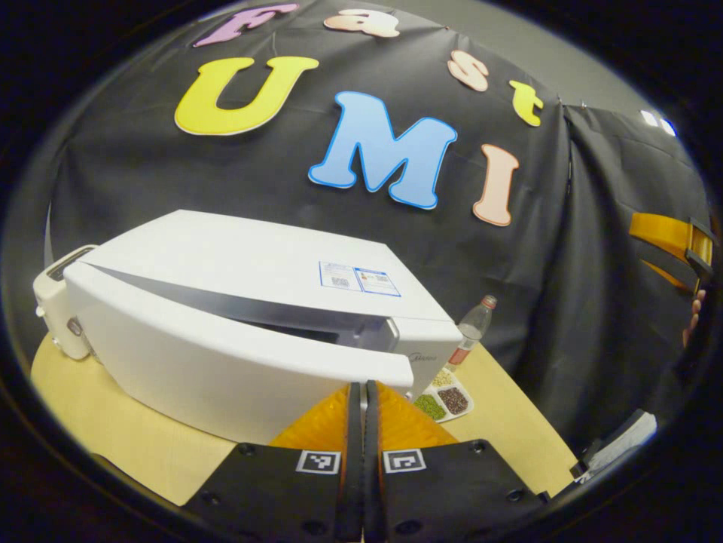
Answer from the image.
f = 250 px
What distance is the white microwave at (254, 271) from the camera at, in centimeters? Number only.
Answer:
22.2
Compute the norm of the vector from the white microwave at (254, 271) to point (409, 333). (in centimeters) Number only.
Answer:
16.1
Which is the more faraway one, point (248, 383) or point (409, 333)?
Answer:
point (409, 333)
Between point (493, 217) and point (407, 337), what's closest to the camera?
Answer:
point (407, 337)
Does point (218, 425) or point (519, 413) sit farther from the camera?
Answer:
point (519, 413)
